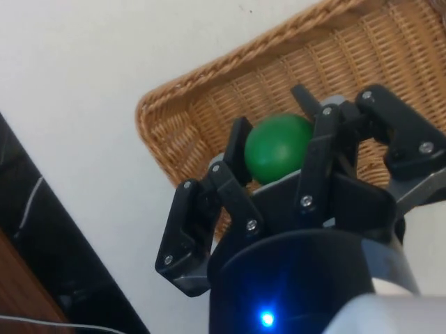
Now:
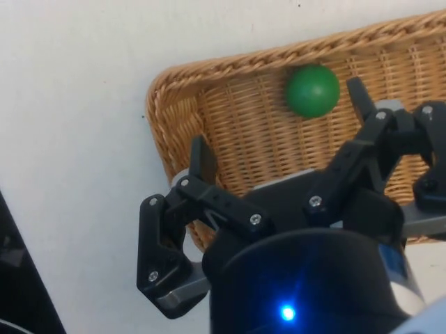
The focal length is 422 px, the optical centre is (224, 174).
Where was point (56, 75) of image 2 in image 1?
[84, 118]
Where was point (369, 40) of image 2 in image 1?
[296, 28]
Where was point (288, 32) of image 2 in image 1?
[248, 36]
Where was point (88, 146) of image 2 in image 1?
[122, 170]
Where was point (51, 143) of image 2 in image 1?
[95, 174]
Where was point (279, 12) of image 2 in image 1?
[235, 21]
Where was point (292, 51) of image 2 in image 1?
[234, 56]
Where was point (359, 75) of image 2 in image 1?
[320, 58]
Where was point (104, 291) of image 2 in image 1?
[169, 293]
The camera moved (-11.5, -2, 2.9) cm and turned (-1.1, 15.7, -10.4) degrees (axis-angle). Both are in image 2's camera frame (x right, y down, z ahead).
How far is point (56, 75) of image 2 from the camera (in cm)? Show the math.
Same point in image 1: (84, 118)
Lens distortion: small
Corrected for the turn = (84, 118) rotated by (1.1, -15.7, 10.4) degrees = (-45, 62)
Parallax in x = -45 − 56 = -101 px
Pixels from centre = -45 − 224 = -269 px
Depth = (focal length × move right − pixels from centre × move ahead) ÷ parallax = (422 × (-11.5) − (-269) × 2.9) ÷ (-101) = (-4853 − (-780.1)) ÷ (-101) = -4072.9 ÷ (-101) = 40.3 cm
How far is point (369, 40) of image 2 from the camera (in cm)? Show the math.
Same point in image 1: (296, 28)
Lens distortion: small
Corrected for the turn = (296, 28) rotated by (1.1, -15.7, 10.4) degrees = (206, 26)
Parallax in x = 206 − 369 = -163 px
Pixels from centre = 206 − 224 = -18 px
Depth = (focal length × move right − pixels from centre × move ahead) ÷ parallax = (422 × (-11.5) − (-18) × 2.9) ÷ (-163) = (-4853 − (-52.2)) ÷ (-163) = -4800.8 ÷ (-163) = 29.5 cm
